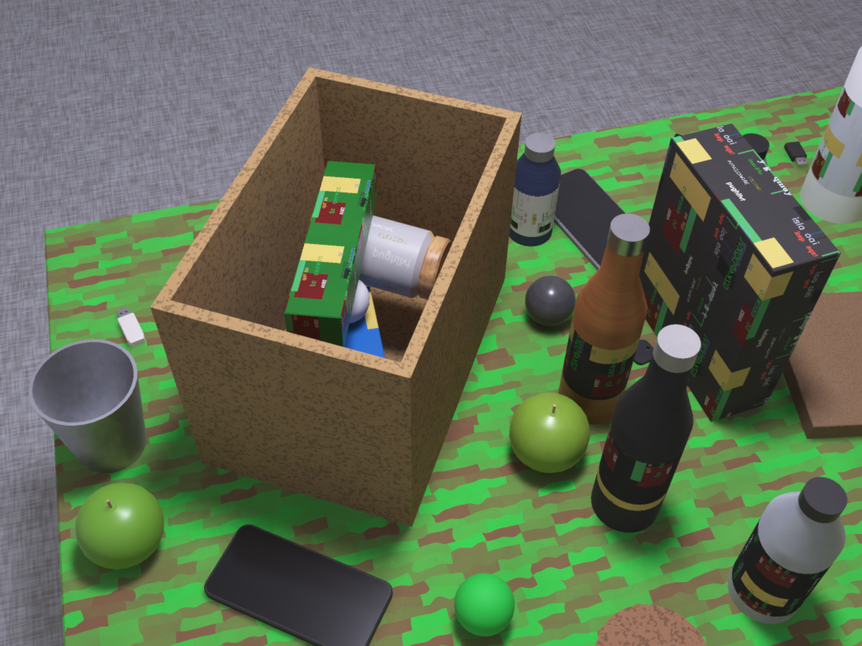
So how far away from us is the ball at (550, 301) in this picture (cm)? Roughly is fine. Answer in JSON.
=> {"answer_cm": 95}
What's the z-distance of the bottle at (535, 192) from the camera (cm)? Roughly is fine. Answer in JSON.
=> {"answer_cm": 100}
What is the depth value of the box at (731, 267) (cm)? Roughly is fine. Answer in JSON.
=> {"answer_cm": 81}
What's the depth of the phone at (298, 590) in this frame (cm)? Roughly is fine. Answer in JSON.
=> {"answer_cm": 80}
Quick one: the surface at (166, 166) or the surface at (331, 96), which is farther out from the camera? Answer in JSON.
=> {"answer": "surface at (166, 166)"}
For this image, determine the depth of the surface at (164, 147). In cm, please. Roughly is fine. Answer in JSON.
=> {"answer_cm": 214}
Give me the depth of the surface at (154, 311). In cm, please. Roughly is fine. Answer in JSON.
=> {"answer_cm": 72}
